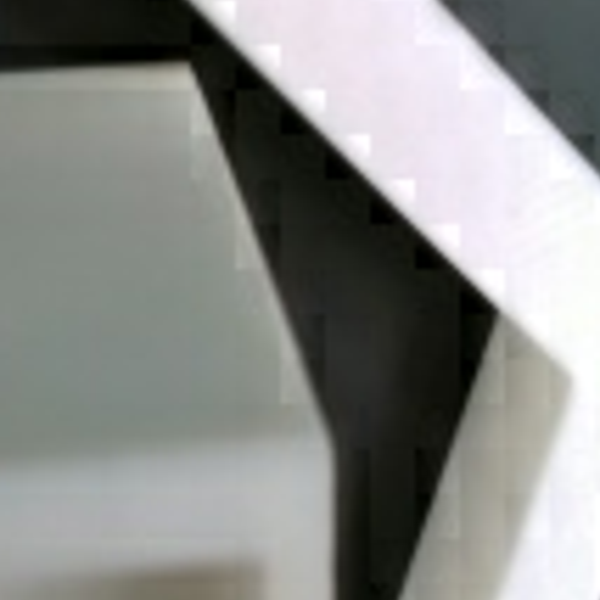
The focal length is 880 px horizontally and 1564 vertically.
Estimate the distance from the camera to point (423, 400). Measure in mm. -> 196
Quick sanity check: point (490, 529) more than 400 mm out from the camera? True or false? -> false
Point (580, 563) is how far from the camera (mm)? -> 175
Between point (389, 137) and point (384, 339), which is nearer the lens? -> point (389, 137)
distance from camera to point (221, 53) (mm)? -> 175
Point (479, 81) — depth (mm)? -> 157
